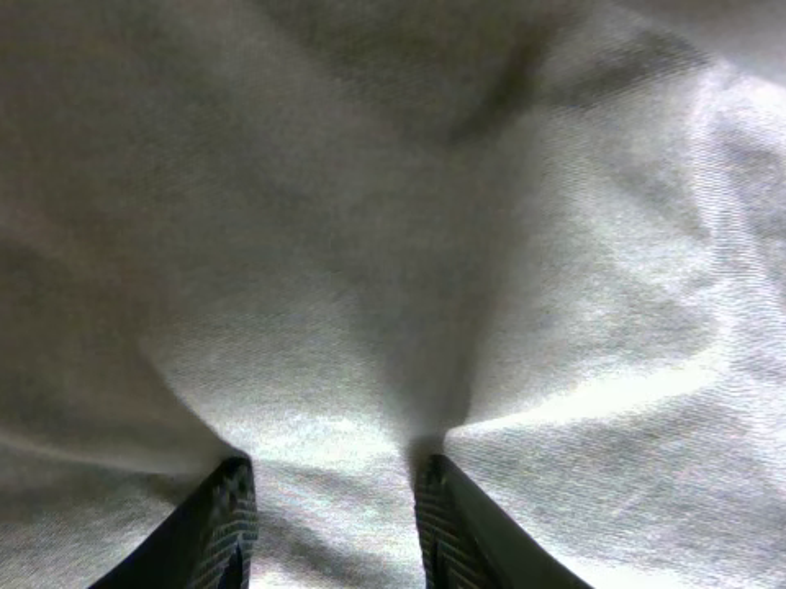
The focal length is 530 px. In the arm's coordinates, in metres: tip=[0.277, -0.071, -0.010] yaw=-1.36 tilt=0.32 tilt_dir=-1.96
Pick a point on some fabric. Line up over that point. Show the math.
Fabric: at (554, 256)
Where the gripper would land: (323, 458)
Gap right in the picture ≈ 0.038 m
Gap up in the picture ≈ 0.040 m
Picture right, in the arm's axes = (cos(yaw), sin(yaw)) = (cos(-1.36), sin(-1.36)) = (0.209, -0.978)
Picture up, in the arm's axes = (-sin(yaw), cos(yaw)) = (0.978, 0.209)
Move = gap right · picture right + gap up · picture up = 0.038 · (0.209, -0.978) + 0.040 · (0.978, 0.209) = (0.047, -0.029) m
Goal = tip + move = (0.277, -0.071) + (0.047, -0.029) = (0.324, -0.100) m
Length of the move = √(0.047² + (-0.029)²) = 0.055 m
Already lined up (within 0.02 m)? 0.055 ≥ 0.02, so no
